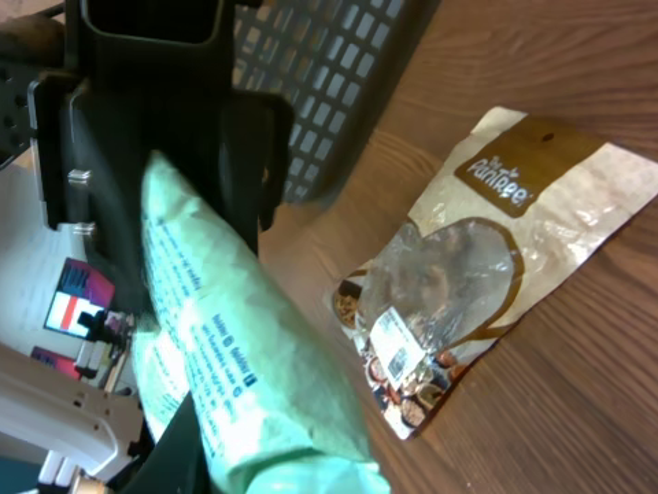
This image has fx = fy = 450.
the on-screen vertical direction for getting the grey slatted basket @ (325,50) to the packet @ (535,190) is down
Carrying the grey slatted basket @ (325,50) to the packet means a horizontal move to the right in the frame.
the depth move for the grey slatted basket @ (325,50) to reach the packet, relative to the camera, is closer
